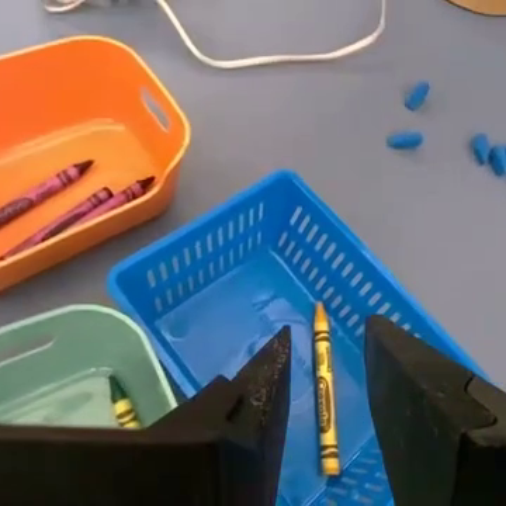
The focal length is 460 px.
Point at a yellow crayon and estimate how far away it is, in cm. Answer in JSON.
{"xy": [321, 322], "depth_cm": 26.1}
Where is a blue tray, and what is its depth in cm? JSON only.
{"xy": [228, 281], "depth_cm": 27.0}
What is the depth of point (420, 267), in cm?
30.2
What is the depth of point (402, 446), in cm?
8.0
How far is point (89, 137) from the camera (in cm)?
29.4
